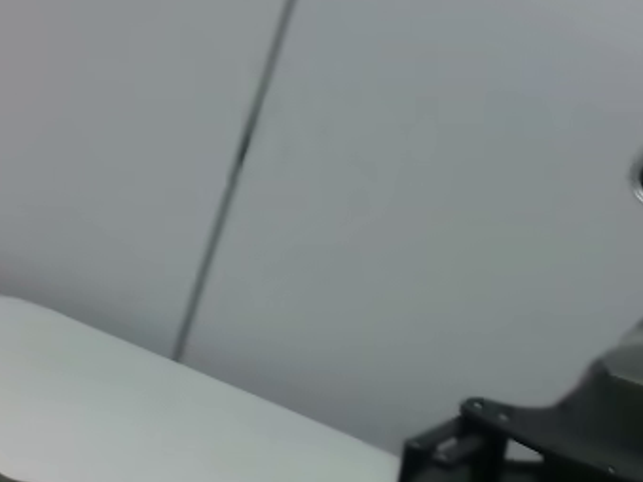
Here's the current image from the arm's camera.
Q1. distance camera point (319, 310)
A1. About 89.8 cm from the camera.

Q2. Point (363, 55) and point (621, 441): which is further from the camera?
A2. Point (363, 55) lies farther out.

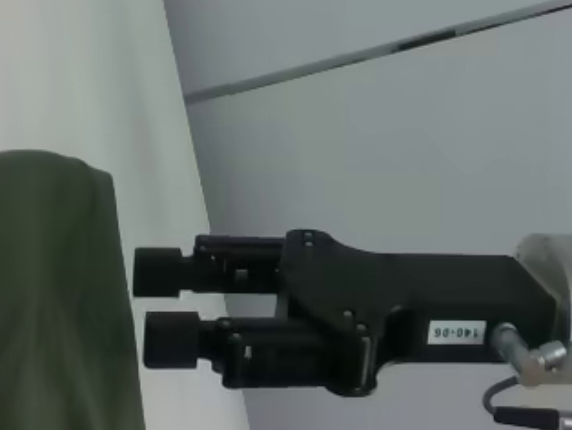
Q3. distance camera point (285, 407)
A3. About 80.3 cm from the camera.

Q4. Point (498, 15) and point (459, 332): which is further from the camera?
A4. Point (498, 15) lies farther out.

